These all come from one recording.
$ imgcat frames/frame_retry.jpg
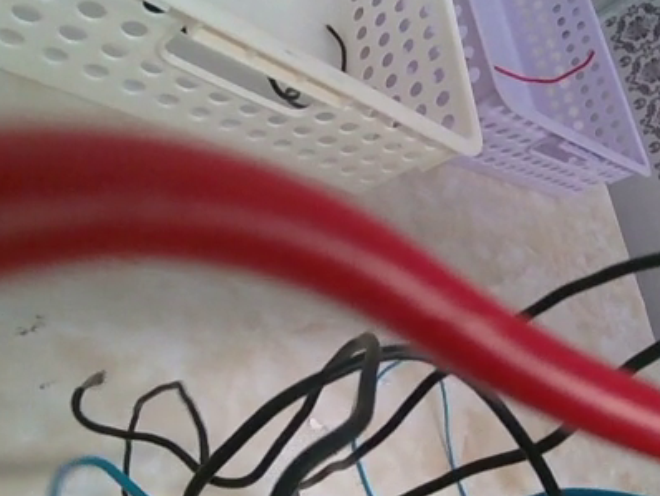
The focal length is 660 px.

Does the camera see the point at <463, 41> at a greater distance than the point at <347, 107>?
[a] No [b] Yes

[b]

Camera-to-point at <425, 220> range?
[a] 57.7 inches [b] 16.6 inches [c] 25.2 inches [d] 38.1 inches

[b]

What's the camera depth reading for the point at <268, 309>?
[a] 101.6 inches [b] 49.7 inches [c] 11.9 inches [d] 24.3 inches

[c]

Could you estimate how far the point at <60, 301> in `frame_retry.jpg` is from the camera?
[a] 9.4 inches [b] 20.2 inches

[a]

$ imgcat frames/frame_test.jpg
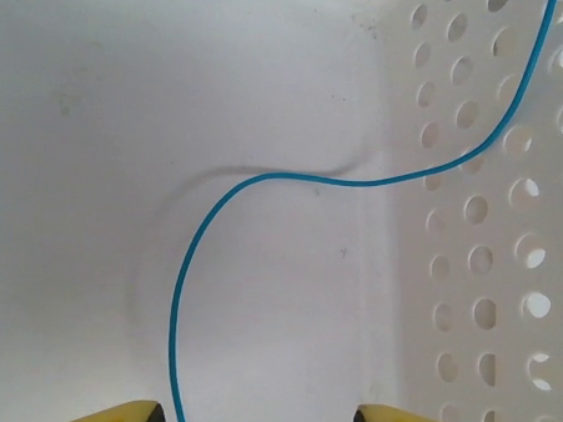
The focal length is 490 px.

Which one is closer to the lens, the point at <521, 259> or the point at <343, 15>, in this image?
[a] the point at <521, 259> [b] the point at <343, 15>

[a]

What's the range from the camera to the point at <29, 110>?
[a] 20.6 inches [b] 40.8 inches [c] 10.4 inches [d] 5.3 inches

[d]

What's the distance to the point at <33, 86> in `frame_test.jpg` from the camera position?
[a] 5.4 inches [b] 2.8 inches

[a]

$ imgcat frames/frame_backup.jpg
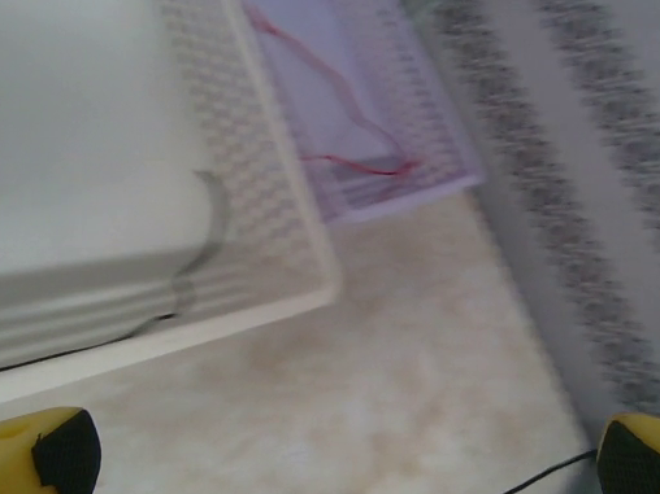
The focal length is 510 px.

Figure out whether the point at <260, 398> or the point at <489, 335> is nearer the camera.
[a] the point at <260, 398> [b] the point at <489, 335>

[a]

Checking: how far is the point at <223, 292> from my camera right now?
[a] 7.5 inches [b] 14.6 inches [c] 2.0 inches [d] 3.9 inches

[b]

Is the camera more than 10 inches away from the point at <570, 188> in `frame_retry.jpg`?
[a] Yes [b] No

[a]

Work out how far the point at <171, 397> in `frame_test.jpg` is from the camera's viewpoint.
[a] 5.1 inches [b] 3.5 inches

[a]

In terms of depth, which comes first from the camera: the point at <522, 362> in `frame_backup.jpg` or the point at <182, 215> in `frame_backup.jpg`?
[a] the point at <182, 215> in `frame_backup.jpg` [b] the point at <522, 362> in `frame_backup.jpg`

[a]

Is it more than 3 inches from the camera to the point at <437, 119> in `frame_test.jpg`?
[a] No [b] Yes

[b]

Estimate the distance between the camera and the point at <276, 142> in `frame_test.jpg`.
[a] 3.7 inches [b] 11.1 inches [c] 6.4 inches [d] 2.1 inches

[c]

